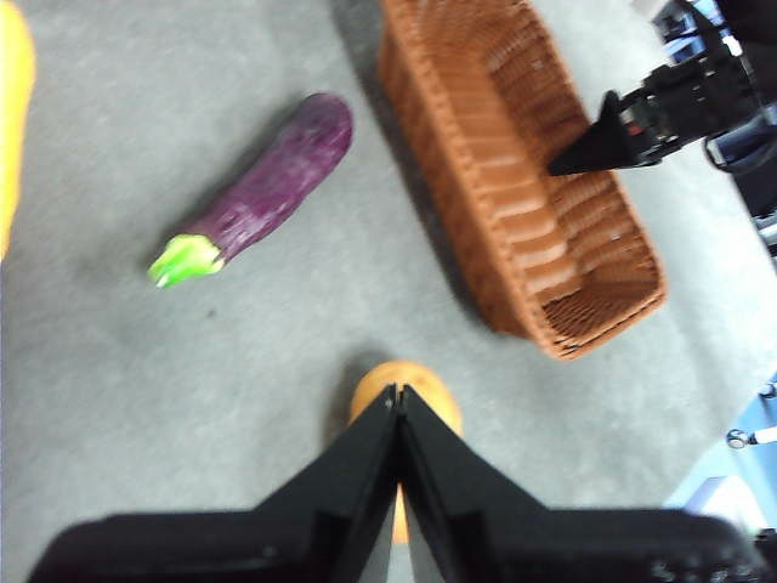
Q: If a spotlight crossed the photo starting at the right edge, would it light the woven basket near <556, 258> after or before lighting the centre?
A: before
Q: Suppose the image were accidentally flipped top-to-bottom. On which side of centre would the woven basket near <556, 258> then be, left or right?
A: right
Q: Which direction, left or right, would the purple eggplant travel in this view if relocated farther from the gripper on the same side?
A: left
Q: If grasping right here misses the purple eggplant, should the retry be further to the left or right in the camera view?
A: left
